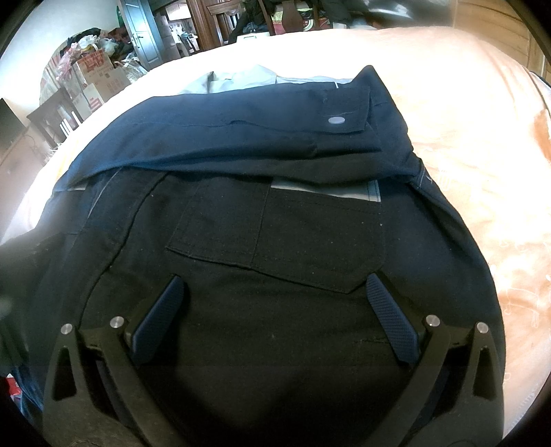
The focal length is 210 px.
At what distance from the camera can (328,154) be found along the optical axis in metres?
0.150

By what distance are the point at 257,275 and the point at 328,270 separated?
0.131 feet

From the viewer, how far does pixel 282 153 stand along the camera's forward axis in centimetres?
15.5

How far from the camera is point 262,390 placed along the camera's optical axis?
7.6 centimetres

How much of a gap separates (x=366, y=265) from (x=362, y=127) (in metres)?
0.115

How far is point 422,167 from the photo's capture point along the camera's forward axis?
0.126 metres

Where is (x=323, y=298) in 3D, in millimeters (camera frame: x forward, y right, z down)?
(106, 26, 40)

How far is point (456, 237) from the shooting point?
105 millimetres

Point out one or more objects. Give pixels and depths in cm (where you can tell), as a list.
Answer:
- patch pocket [282,234]: 13.0 cm
- round silver snap [336,119]
- pale grey garment [238,79]: 32.0 cm
- grey strip [327,191]: 14.4 cm

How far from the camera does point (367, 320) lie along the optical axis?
95mm

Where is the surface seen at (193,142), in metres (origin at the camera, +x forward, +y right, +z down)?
(0.172, -0.071, -0.071)

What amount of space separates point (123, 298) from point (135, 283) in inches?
0.58

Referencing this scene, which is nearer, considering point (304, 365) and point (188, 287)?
point (304, 365)

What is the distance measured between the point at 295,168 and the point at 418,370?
13.7 cm

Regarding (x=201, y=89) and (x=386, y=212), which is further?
(x=201, y=89)

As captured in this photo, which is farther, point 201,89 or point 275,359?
point 201,89

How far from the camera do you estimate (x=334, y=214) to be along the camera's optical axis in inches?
5.26

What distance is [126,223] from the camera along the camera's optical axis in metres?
0.145
